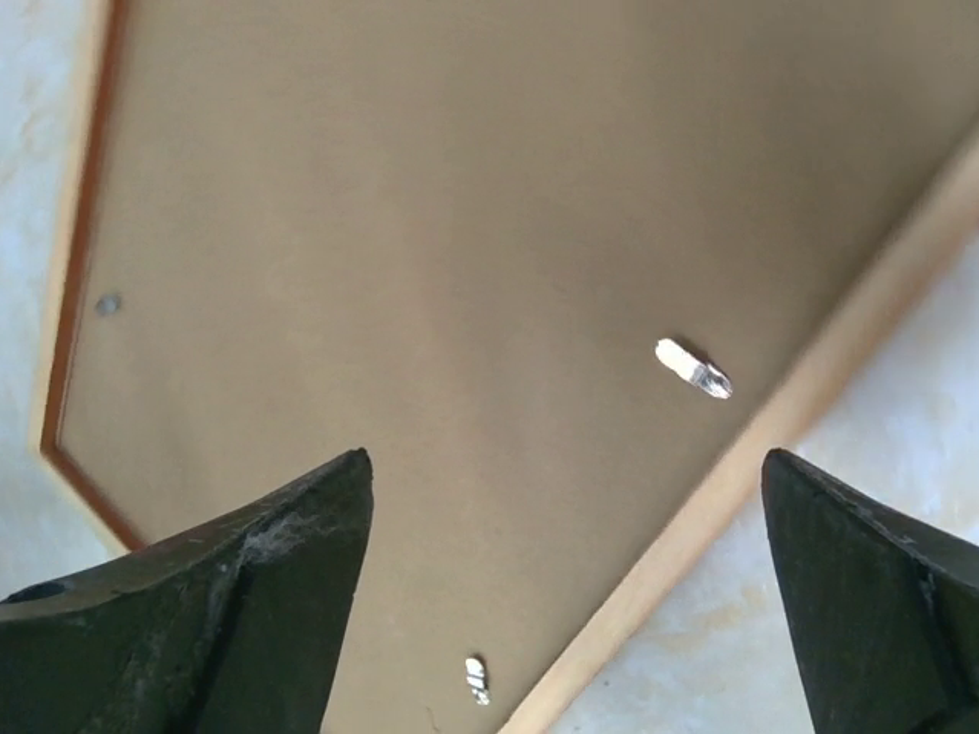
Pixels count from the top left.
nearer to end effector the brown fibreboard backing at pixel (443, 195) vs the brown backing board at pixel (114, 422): the brown fibreboard backing
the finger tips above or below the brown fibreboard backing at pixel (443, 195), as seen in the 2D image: below
